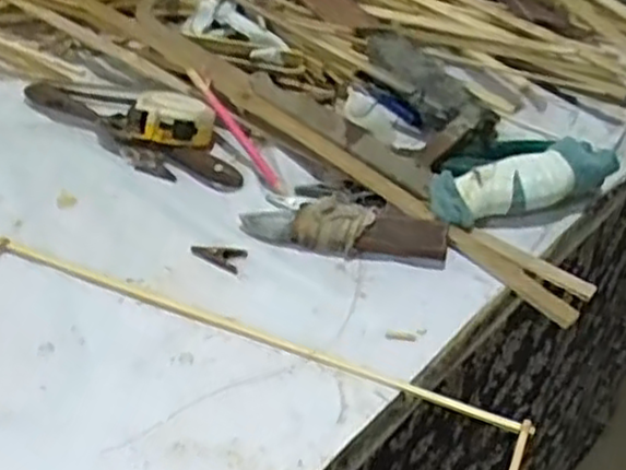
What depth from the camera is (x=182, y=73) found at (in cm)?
72.7

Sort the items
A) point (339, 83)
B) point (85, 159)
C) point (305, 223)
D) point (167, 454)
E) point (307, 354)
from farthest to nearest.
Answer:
1. point (339, 83)
2. point (85, 159)
3. point (305, 223)
4. point (307, 354)
5. point (167, 454)

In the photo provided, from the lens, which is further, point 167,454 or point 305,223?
point 305,223

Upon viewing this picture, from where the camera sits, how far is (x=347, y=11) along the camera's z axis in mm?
836

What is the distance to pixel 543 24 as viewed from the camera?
84.5cm

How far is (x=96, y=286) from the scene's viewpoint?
0.544 metres

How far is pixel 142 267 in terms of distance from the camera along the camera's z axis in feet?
1.873

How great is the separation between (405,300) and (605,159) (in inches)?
8.00

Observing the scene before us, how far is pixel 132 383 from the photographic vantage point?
486mm

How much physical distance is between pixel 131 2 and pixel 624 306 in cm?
75.6

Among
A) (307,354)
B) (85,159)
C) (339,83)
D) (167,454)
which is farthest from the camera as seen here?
(339,83)

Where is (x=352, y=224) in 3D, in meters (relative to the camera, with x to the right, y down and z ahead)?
(0.028, -0.007, 0.576)

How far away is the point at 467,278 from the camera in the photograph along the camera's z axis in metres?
0.573

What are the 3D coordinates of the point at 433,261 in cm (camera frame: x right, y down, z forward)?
(8.5, 1.9, 57.3)

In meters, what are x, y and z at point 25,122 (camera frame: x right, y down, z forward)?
(-0.255, -0.099, 0.717)

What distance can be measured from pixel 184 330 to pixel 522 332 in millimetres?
280

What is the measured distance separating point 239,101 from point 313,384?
0.993 ft

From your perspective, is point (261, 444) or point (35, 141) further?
point (35, 141)

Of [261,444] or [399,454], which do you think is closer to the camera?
[261,444]

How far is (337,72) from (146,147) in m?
0.193

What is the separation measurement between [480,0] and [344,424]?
1.819 ft

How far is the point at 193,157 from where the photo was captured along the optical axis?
660mm

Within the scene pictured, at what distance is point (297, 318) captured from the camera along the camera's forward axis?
0.532 metres
